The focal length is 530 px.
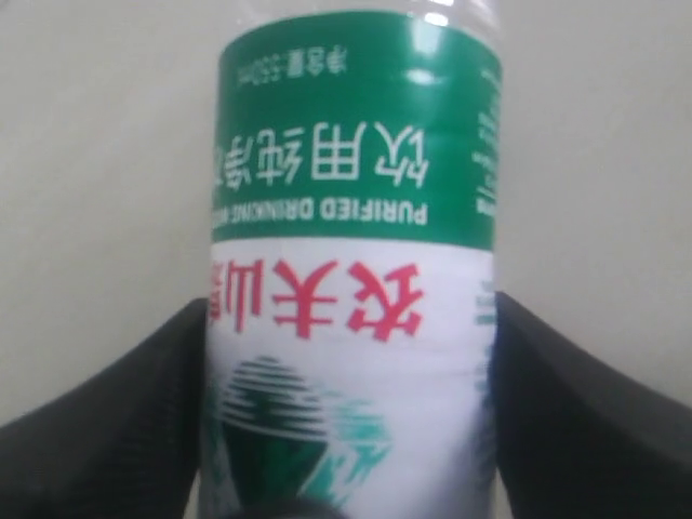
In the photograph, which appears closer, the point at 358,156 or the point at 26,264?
the point at 358,156

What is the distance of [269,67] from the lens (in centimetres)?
9.4

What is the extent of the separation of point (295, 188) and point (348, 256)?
0.049 feet

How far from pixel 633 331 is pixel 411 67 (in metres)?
0.095

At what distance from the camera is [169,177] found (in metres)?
0.171

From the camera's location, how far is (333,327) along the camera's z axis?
8.9 cm

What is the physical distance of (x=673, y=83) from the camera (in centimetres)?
14.5

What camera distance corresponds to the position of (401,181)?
0.091 meters

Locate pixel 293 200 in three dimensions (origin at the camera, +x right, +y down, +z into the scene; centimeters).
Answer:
(-0.9, -0.6, 9.2)

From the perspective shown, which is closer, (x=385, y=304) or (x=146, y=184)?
(x=385, y=304)

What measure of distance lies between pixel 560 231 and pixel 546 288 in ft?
0.052

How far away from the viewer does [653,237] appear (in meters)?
0.141

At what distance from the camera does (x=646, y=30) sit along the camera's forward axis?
0.148m

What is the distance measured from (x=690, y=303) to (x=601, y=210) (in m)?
0.031

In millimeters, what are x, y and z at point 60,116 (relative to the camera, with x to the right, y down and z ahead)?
(-96, -40, 182)

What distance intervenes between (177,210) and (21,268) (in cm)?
5.8

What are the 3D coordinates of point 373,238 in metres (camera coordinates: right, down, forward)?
(0.005, 0.000, 0.090)

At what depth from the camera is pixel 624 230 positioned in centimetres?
14.2

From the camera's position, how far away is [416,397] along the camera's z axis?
91 millimetres

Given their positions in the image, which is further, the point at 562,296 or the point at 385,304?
the point at 562,296

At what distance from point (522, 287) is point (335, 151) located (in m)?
0.080
